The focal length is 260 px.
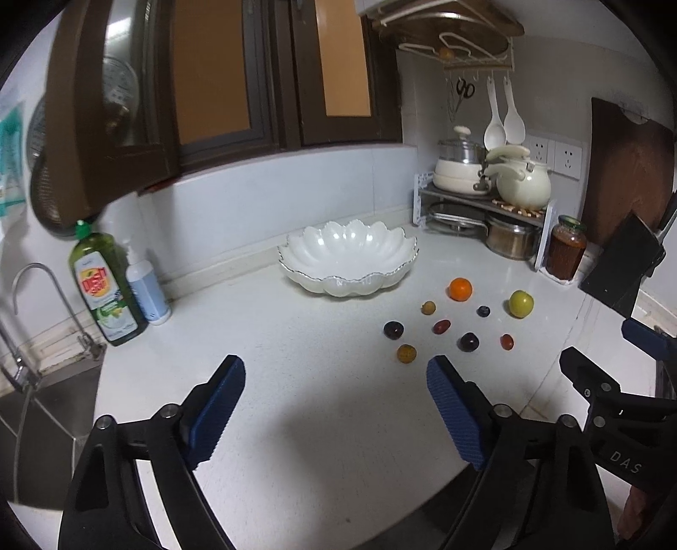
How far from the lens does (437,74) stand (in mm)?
545

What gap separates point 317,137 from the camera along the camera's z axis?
60.2 cm

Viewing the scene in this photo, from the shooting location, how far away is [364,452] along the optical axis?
0.760ft

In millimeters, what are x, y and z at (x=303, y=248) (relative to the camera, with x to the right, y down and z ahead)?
(-72, -86, 580)

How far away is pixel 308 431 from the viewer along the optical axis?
10.19 inches

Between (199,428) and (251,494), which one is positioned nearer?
(199,428)

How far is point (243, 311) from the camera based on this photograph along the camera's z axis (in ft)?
1.519

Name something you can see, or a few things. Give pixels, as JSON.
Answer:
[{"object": "green dish-soap bottle", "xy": [106, 288]}]

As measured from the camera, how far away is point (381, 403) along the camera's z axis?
28.4cm

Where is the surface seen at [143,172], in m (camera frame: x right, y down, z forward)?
(-0.302, -0.181, 0.297)

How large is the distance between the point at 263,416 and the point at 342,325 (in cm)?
19.1

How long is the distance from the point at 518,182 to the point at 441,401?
1.987 feet

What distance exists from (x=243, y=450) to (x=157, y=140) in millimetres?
523

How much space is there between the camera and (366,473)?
211mm

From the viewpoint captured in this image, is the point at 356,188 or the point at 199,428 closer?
the point at 199,428

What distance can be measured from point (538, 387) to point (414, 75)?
84.1cm

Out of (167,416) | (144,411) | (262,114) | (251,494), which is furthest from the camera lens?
(262,114)

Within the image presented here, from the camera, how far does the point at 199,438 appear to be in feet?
0.206
